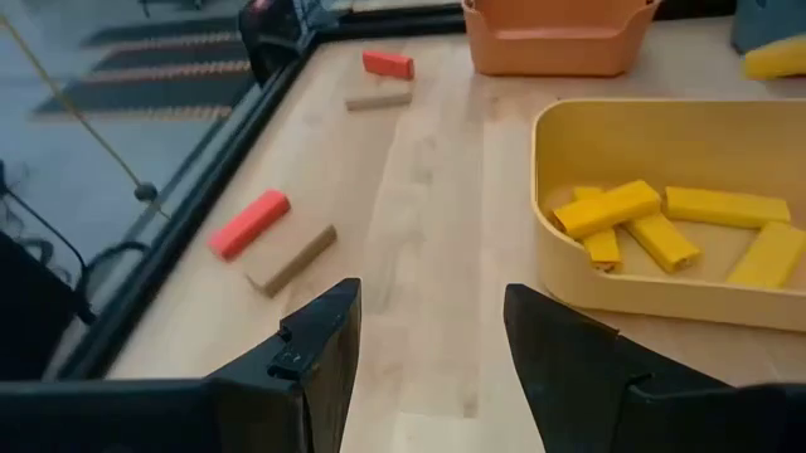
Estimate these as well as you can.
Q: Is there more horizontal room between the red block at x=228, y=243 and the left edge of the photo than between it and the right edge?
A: No
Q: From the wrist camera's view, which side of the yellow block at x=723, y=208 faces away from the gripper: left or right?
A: Right
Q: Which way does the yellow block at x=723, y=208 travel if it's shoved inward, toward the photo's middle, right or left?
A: Left
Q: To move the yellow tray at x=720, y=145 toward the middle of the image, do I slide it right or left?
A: Left
